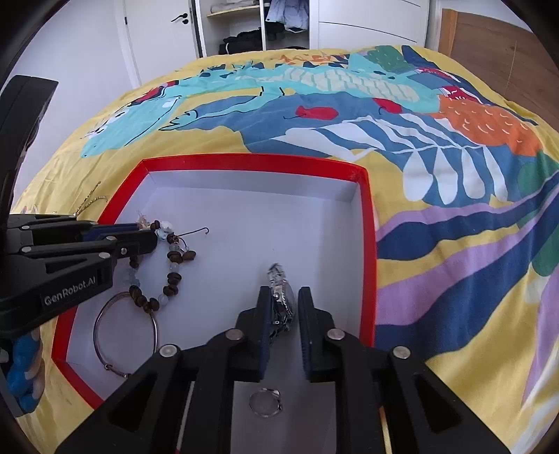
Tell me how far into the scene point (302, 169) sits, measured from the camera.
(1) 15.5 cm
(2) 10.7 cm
(1) 15.5 cm
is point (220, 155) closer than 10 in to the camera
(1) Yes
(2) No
(1) Yes
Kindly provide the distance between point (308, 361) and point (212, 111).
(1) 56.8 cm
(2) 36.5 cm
(2) 36.5 cm
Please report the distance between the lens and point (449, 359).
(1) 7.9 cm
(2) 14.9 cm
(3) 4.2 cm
(1) 7.9 cm
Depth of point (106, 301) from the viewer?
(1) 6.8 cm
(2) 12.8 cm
(2) 12.8 cm
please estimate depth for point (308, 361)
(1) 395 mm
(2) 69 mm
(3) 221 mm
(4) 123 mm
(2) 69 mm
